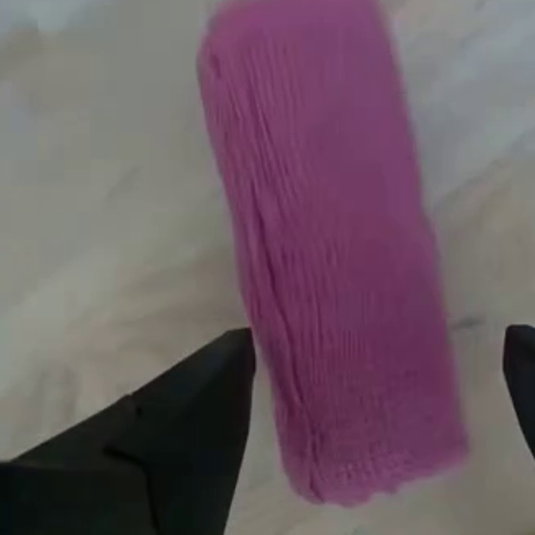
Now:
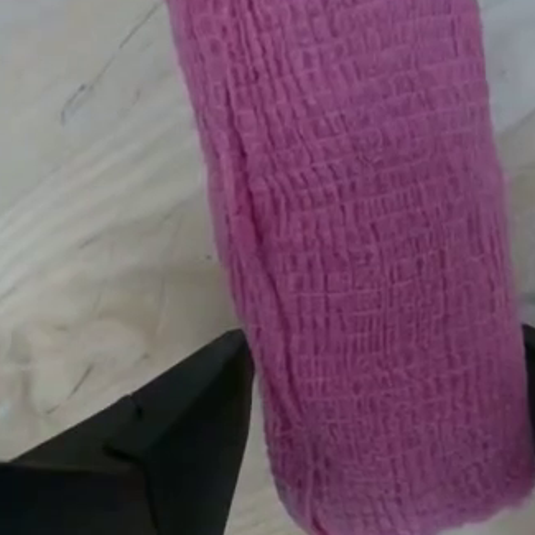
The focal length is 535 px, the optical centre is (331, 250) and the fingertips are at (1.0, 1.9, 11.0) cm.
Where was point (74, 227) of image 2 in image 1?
[120, 278]
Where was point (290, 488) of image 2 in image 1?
[293, 457]
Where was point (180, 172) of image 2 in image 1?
[205, 232]
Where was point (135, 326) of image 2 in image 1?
[159, 356]
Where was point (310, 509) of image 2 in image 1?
[309, 473]
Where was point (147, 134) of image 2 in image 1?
[179, 207]
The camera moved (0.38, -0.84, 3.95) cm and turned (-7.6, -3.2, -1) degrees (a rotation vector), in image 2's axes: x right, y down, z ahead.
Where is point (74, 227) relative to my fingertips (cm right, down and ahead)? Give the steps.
In image 1: (120, 278)
Lens distortion: small
Without the rotation = (120, 278) rotated by (7.6, 3.2, 1) degrees = (154, 204)
Parallax in x = 154 - 74 = 80 px
Pixels from centre = 154 - 331 = -177 px
Depth = (focal length * move right - pixels from centre * move ahead) / parallax = (535 * 0.38 - (-177) * 3.95) / 80 = (203.3 - (-699.15)) / 80 = 902.45 / 80 = 11.3 cm
Right of the camera = (x - centre x) * depth / focal length = (74 - 331) * 11.3 / 535 = -5.4 cm
Down from the camera = (y - centre y) * depth / focal length = (227 - 250) * 11.3 / 535 = -0.5 cm
From the fingertips = (right, down, depth) - fingertips = (-5.4, -0.5, 11.3) - (1.0, 1.9, 11.0) = (-6.4, -2.4, 0.3) cm
Would closing now pinch that exact spot? no
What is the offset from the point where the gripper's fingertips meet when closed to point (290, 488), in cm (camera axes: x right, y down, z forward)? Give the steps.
In image 1: (293, 457)
Lens distortion: small
Without the rotation = (293, 457) rotated by (7.6, 3.2, 1) degrees = (321, 378)
Parallax in y = 378 - 488 = -110 px
Pixels from centre = 378 - 250 = 128 px
Depth = (focal length * move down - pixels from centre * move ahead) / parallax = (535 * (-0.84) - 128 * 3.95) / (-110) = (-449.4 - 505.6) / (-110) = -955 / (-110) = 8.7 cm
Right of the camera = (x - centre x) * depth / focal length = (290 - 331) * 8.7 / 535 = -0.7 cm
Down from the camera = (y - centre y) * depth / focal length = (488 - 250) * 8.7 / 535 = 3.9 cm
From the fingertips = (right, down, depth) - fingertips = (-0.7, 3.9, 8.7) - (1.0, 1.9, 11.0) = (-1.7, 2.0, -2.3) cm
Would closing now pinch that exact spot? maybe
